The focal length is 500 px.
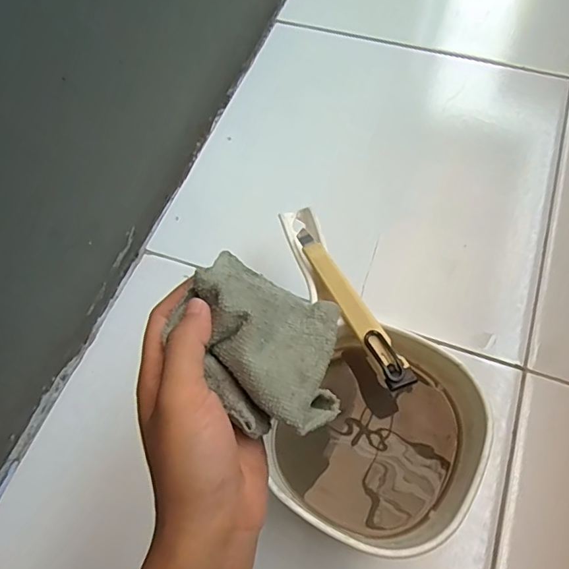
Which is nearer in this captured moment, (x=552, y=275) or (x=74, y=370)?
(x=74, y=370)

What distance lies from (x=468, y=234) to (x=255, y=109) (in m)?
0.303

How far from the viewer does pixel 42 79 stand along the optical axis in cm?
36.7

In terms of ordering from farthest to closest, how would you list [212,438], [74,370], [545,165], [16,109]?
[545,165]
[74,370]
[16,109]
[212,438]

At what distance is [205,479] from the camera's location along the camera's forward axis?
211 mm

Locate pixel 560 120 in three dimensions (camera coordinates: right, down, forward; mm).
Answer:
(331, -197, 598)

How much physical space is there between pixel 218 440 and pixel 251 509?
40mm

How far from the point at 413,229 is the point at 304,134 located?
0.178m

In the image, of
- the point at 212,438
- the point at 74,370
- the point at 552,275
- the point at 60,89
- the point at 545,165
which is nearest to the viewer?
the point at 212,438

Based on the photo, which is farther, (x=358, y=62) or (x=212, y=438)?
(x=358, y=62)

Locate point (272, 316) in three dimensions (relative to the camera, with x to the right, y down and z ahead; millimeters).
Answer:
(-6, 17, 255)

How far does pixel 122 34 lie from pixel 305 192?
0.845 ft

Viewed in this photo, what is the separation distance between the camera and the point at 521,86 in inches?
24.26

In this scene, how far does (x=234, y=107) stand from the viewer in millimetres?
639

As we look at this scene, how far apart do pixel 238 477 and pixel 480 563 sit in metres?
0.274

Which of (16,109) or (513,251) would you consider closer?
(16,109)

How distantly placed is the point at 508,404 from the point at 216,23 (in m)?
0.518

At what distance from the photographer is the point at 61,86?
389 mm

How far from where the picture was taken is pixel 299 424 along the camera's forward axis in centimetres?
23.0

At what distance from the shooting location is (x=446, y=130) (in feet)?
2.055

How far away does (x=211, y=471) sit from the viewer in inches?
8.35

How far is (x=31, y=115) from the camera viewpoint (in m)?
0.365

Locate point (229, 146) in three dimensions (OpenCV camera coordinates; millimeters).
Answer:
(-67, -169, 610)
